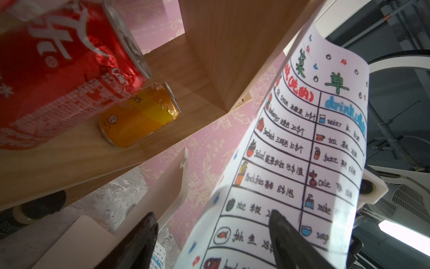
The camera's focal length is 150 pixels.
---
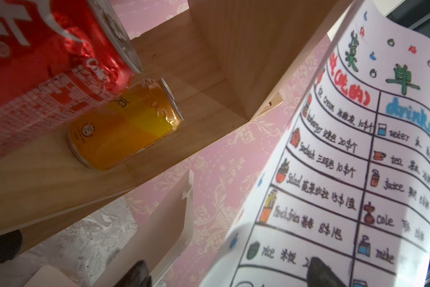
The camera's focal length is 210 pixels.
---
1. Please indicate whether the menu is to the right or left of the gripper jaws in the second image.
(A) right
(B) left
A
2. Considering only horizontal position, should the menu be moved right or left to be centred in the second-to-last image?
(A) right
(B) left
B
